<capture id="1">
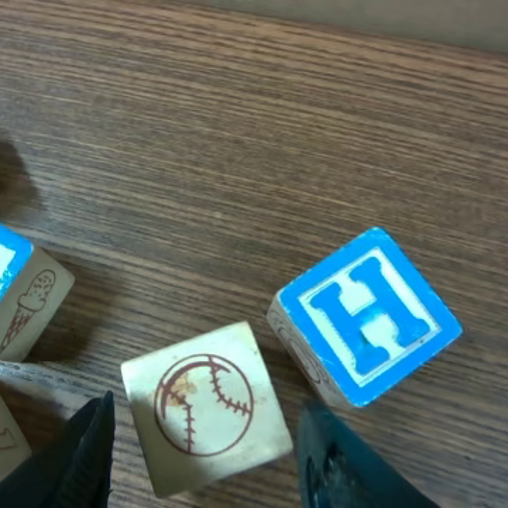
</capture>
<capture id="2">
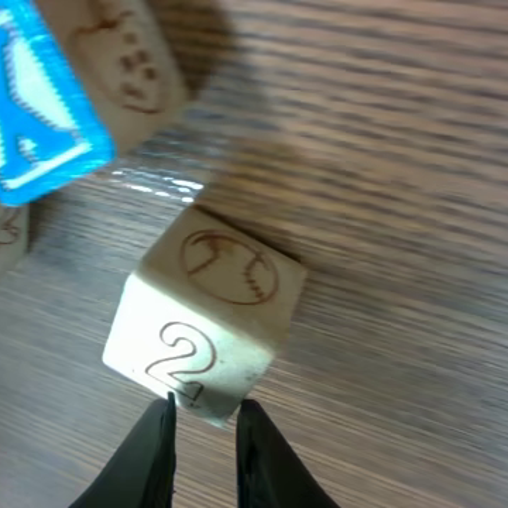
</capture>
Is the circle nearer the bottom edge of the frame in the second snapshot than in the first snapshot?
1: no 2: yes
1
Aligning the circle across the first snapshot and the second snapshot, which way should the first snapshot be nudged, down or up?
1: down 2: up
2
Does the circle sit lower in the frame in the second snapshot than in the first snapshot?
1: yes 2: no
2
